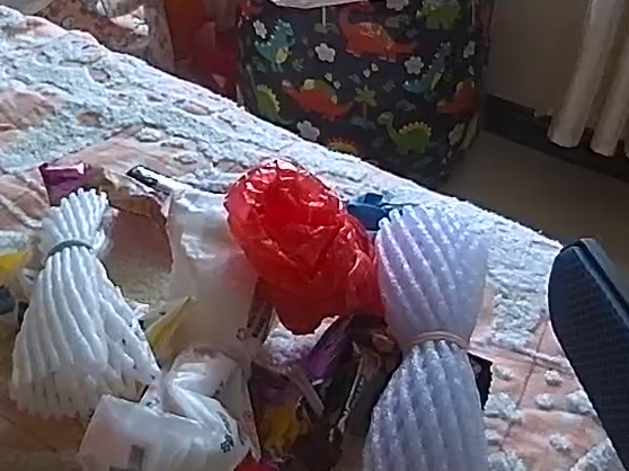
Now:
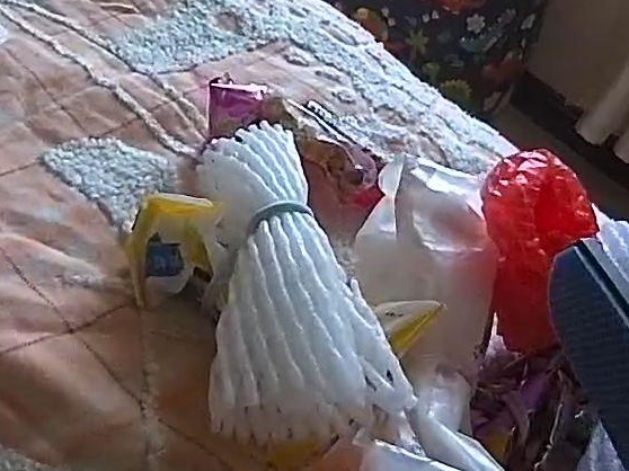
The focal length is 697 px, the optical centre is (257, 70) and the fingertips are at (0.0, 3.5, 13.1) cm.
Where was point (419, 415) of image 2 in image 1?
[165, 381]
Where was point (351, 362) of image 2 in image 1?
[94, 343]
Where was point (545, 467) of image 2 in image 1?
[344, 431]
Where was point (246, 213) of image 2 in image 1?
[44, 255]
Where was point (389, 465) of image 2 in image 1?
[110, 411]
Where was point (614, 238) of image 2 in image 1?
[395, 222]
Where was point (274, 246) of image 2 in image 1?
[51, 272]
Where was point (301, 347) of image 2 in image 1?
[59, 338]
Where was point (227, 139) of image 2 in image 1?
[54, 207]
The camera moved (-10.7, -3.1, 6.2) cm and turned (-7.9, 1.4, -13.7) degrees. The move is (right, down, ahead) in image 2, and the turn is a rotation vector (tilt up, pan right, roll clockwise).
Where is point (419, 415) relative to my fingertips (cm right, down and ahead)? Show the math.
Same point in image 1: (165, 381)
Lens distortion: too large to triangulate
Depth by eye ~ 17.8 cm
Right of the camera ~ 4.7 cm
Down from the camera ~ 9.9 cm
From the fingertips = (right, down, depth) - fingertips = (4.7, 9.9, 17.8) - (0.0, 3.5, 13.1) = (4.7, 6.4, 4.7) cm
Between the fingers? no
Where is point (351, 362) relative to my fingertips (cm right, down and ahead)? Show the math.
Same point in image 1: (94, 343)
Lens distortion: too large to triangulate
Depth by eye ~ 18.0 cm
Right of the camera ~ 2.6 cm
Down from the camera ~ 8.1 cm
From the fingertips = (right, down, depth) - fingertips = (2.6, 8.1, 18.0) - (0.0, 3.5, 13.1) = (2.6, 4.6, 4.9) cm
Between the fingers? no
